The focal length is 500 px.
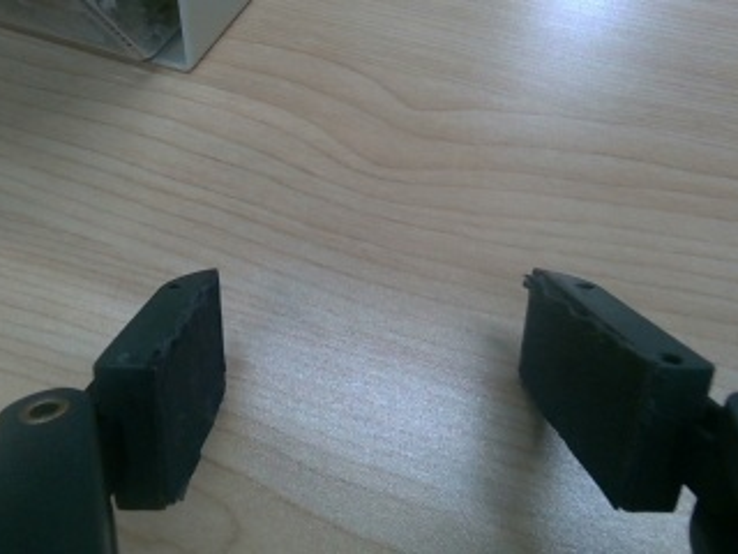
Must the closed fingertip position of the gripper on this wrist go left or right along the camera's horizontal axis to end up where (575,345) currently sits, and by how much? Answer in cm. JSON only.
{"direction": "right", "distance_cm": 3.2}

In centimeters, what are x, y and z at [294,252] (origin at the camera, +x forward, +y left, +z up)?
(12.3, 1.9, 0.6)

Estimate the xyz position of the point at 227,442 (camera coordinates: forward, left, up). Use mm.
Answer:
(100, 29, -34)

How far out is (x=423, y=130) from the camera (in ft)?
0.480

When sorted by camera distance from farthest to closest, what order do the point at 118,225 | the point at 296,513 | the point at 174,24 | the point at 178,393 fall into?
1. the point at 174,24
2. the point at 118,225
3. the point at 296,513
4. the point at 178,393

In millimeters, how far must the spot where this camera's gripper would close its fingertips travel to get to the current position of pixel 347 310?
7

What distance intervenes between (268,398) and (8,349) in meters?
0.060

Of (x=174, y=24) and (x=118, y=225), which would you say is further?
(x=174, y=24)

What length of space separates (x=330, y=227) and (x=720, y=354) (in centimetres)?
9.5

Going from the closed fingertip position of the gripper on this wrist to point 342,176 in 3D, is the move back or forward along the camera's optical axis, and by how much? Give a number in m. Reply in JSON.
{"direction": "forward", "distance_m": 0.023}

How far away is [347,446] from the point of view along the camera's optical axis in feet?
0.335

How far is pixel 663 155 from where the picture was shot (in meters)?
0.148

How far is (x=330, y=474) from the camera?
9.9 centimetres

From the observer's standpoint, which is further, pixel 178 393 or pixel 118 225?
pixel 118 225

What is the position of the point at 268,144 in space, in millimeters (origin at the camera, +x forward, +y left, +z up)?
(140, 29, 38)

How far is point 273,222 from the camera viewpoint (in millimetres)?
127

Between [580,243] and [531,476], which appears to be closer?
[531,476]

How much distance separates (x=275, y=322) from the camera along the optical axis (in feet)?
0.375

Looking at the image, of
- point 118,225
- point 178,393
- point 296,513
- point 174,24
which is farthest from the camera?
point 174,24

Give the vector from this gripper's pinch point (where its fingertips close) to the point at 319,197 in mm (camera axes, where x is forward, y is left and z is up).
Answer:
(19, 13, 27)

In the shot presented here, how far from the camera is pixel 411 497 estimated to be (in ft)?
0.323

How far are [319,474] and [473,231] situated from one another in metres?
0.070

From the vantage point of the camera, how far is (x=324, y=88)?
0.152 metres

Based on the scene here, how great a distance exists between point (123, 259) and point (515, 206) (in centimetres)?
10.1

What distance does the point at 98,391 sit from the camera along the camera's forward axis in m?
0.062

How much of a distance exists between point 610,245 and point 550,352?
58 millimetres

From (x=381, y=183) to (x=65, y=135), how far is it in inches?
3.61
